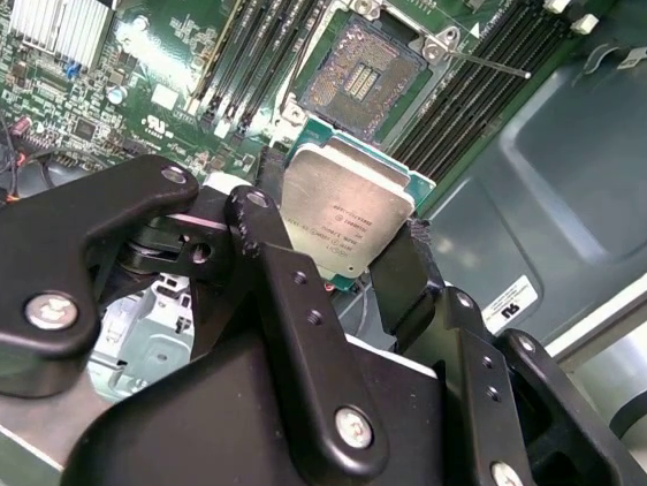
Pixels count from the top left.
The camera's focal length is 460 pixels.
* **the point at (628,440) or the cpu in front:** The cpu.
* **measured depth of the point at (2,50):** 247 mm.
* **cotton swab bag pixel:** Not in this picture.
* **line length the point at (260,439) to the point at (93,92):** 266 mm.
